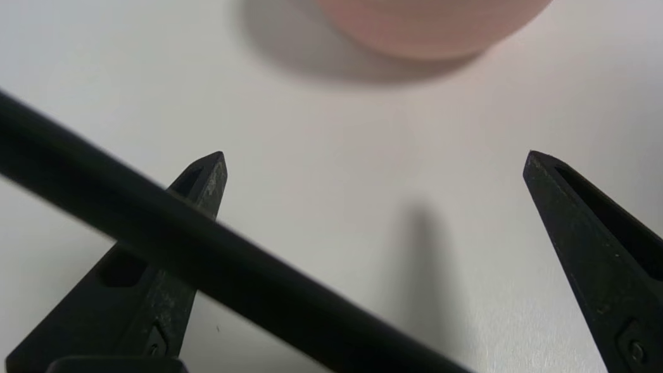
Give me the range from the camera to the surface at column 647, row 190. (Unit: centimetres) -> I'd estimate 17.2 centimetres.
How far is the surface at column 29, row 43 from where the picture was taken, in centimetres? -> Roughly 25.8 centimetres.
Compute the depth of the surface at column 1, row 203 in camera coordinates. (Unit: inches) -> It's roughly 7.9 inches from the lens.
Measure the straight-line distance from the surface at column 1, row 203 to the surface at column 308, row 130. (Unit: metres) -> I get 0.152 metres.
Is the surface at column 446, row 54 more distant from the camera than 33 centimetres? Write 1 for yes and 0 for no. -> 0
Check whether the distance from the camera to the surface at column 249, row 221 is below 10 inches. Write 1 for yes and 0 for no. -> 1
